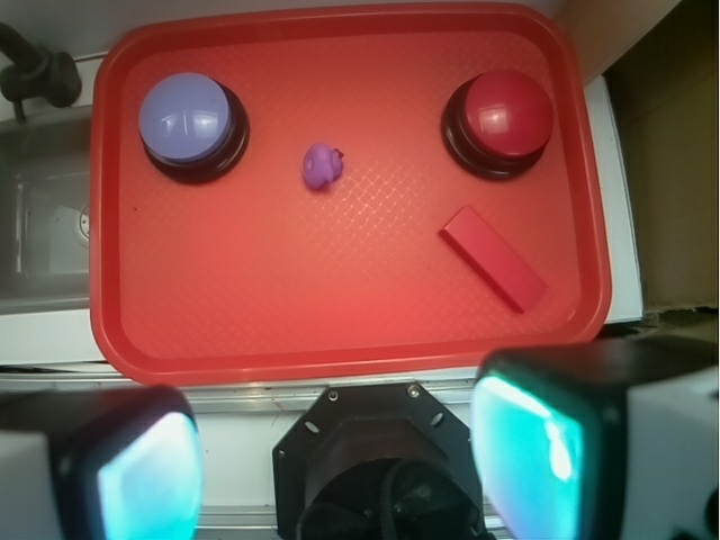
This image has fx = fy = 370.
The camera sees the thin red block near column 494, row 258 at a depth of 28 centimeters.
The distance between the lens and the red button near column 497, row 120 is 27 centimeters.
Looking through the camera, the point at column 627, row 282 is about 30 centimeters away.
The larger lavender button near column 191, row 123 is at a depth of 26 centimeters.
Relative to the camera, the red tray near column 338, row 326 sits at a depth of 28 centimeters.
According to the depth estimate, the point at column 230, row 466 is 29 centimeters from the camera.
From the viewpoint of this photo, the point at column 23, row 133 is 30 centimeters away.
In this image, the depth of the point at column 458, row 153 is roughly 29 centimeters.
